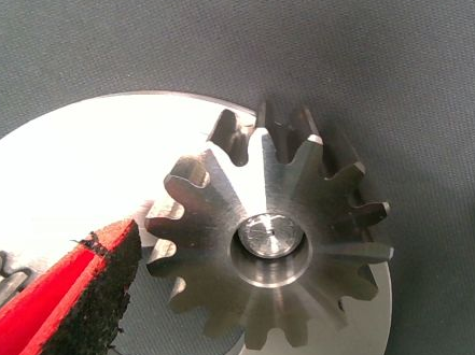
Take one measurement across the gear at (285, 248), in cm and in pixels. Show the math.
Physical span ~ 4.5 cm
Opposite edges: (184, 157), (341, 299)
Span in the image = sqrt((341 - 184)**2 + (299 - 157)**2) = 212 px
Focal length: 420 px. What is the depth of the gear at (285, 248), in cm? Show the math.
Depth = focal length * physical span / span in the image = 420 * 4.5 / 212 = 8.9 cm
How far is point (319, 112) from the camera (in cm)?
11.6
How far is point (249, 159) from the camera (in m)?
0.079
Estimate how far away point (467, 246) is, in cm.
12.9
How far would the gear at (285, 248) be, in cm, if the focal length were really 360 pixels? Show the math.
Depth = focal length * physical span / span in the image = 360 * 4.5 / 212 = 7.6 cm
